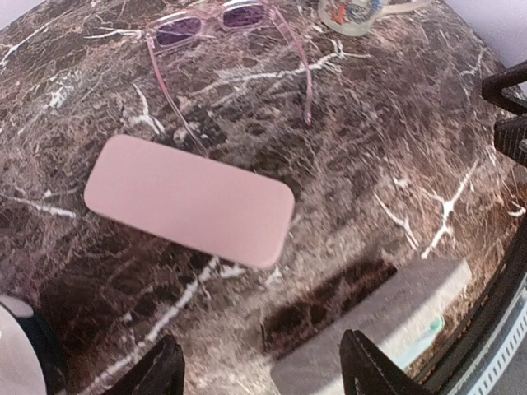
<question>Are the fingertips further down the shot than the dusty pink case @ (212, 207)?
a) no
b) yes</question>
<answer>b) yes</answer>
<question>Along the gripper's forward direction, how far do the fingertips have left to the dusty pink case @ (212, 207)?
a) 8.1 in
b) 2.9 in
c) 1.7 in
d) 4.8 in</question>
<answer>d) 4.8 in</answer>
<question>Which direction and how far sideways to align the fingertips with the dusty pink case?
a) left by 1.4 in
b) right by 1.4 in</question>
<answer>a) left by 1.4 in</answer>
